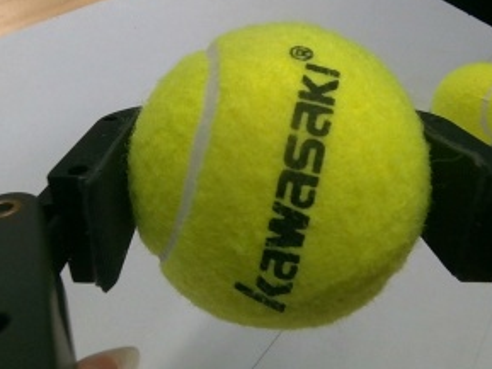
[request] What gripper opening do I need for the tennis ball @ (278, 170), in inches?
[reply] 2.6in.
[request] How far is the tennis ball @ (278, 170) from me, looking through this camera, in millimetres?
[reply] 68mm.
